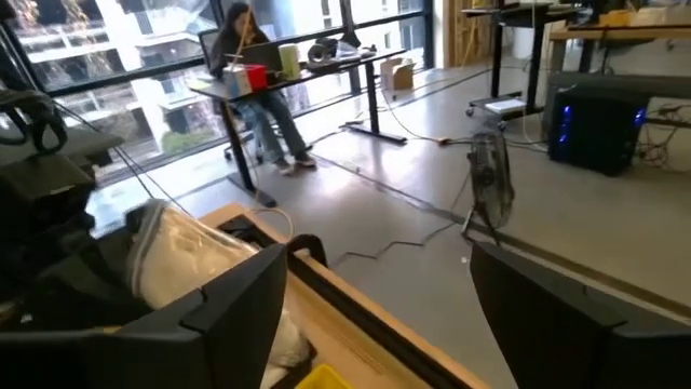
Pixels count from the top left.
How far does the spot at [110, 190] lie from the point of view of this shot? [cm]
302.0 centimetres from the camera.
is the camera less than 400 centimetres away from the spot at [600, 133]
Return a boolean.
true
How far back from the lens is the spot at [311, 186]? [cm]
It's about 268.4 centimetres away.
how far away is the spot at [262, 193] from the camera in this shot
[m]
It's about 2.640 metres away.
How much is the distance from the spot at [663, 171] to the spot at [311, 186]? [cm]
The distance is about 235.6 centimetres.
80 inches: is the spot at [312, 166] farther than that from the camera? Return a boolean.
true
